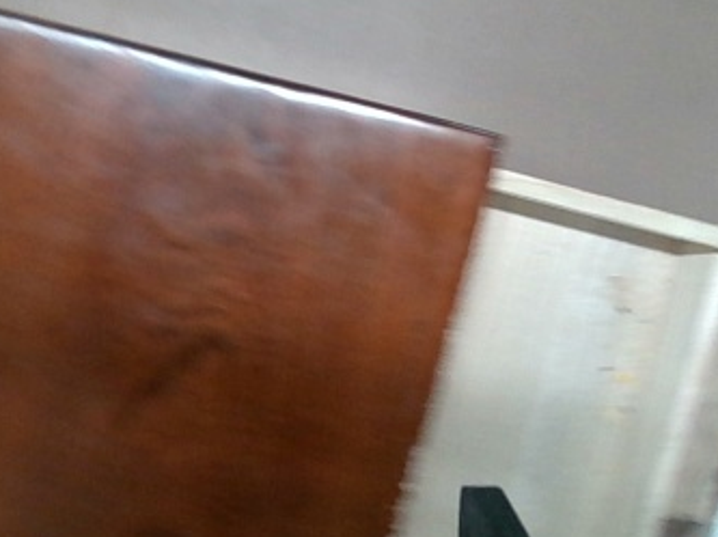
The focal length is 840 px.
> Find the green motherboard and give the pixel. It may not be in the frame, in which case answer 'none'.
none
